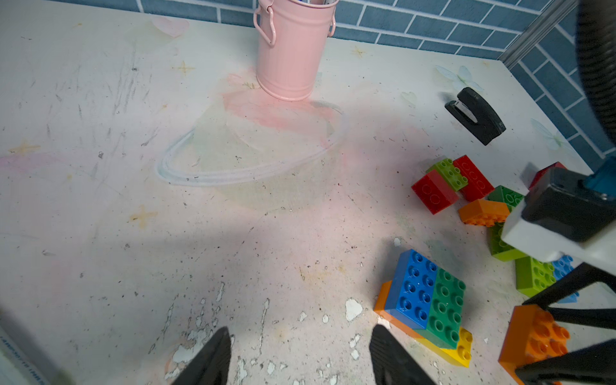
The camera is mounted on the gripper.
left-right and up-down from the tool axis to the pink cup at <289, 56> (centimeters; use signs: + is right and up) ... [-1.5, 12.2]
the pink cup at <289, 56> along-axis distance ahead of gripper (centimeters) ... 26.6
